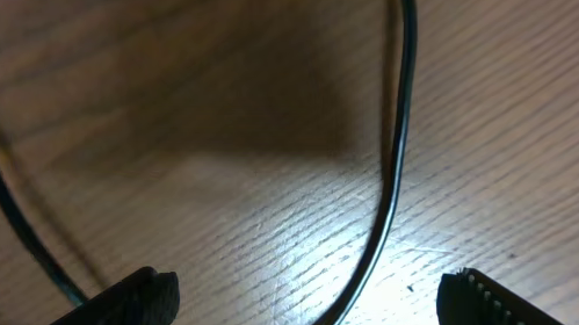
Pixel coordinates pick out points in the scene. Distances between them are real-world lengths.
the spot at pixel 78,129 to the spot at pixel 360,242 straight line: 11.1 cm.
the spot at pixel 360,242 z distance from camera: 14.4 cm.
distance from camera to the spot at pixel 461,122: 13.5 cm.
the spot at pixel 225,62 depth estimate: 13.2 cm.
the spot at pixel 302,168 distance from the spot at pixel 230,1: 6.3 cm.
